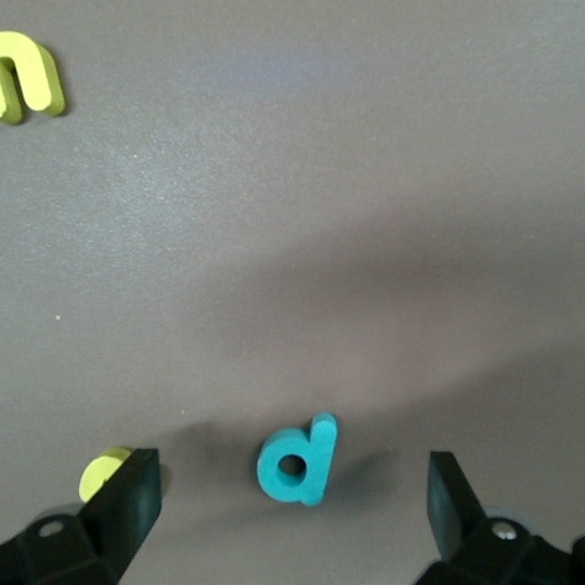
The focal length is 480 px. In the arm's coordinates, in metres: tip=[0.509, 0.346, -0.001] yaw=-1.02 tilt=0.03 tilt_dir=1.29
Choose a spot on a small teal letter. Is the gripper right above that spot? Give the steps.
Small teal letter: at (304, 486)
Spot straight below the gripper: (298, 464)
Error right in the image ≈ 0.001 m
Error up in the image ≈ -0.009 m
Image right, in the arm's axes = (cos(yaw), sin(yaw)) = (cos(-1.02), sin(-1.02)) = (0.523, -0.852)
Image up, in the arm's axes = (-sin(yaw), cos(yaw)) = (0.852, 0.523)
Move = error right × image right + error up × image up = 0.001 × (0.523, -0.852) + (-0.009) × (0.852, 0.523) = (-0.007, -0.006) m
Goal = tip + move = (0.509, 0.346) + (-0.007, -0.006) = (0.502, 0.340) m
Distance to move = √((-0.007)² + (-0.006)²) = 0.009 m
Lined up (within 0.02 m)? 0.009 < 0.02, so yes
